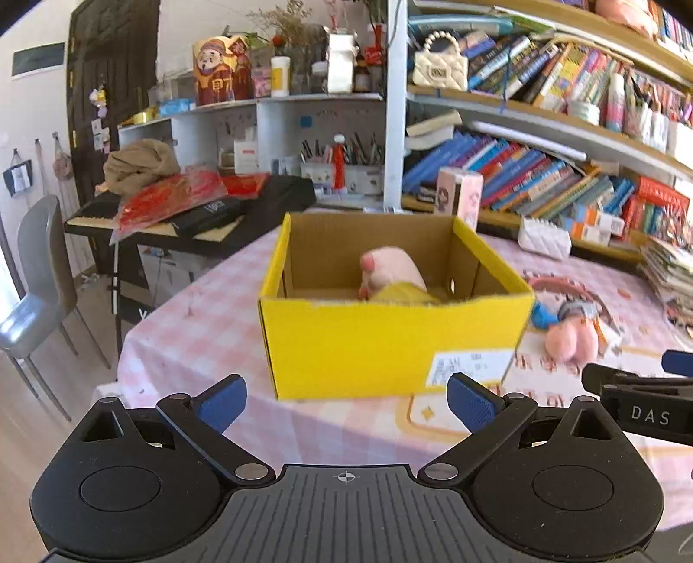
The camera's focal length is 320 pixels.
The camera sees the pink fluffy pompom toy at (570, 340) at a depth of 32.2 cm.
In this photo, of the yellow cardboard box at (390, 342) and the keyboard at (195, 212), the more distant one is the keyboard.
From the camera's viewpoint, the closer of the point at (347, 88) and the pink plush toy at (392, 271) is the pink plush toy at (392, 271).
Between the point at (370, 67) and the point at (335, 354), the more distant from the lens is the point at (370, 67).
The camera is separated from the point at (518, 112) by 62.0 cm.
From the lens, the point at (136, 125) is about 93.9 cm away.
The estimated depth of the point at (275, 379) from the camera is 27.9 cm.
